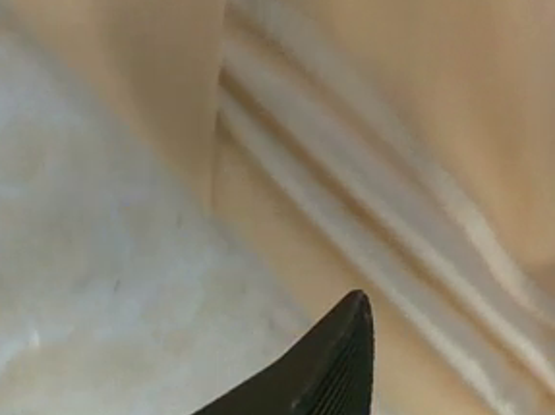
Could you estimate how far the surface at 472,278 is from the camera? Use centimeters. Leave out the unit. 21
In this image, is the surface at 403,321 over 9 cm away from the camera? yes
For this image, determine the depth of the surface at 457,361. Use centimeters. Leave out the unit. 21
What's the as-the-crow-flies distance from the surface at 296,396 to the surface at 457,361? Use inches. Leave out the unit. 5
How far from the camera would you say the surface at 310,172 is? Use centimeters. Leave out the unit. 19
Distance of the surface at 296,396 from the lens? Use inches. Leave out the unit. 4
